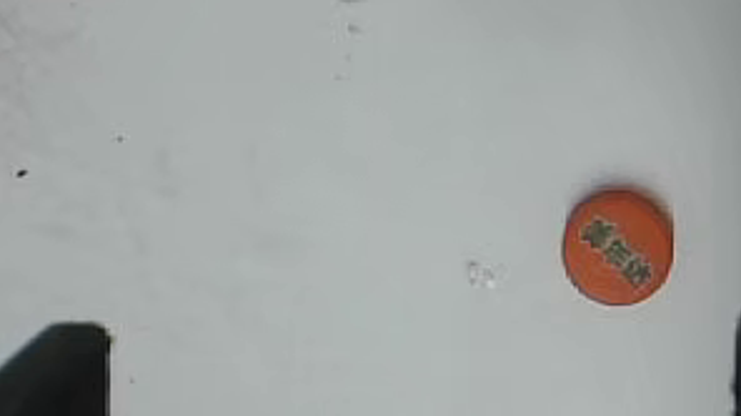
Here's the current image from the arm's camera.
the orange cap at 617,234 how wide
=> 1.1 in
Camera distance of the orange cap at 617,234?
=> 12.7 in
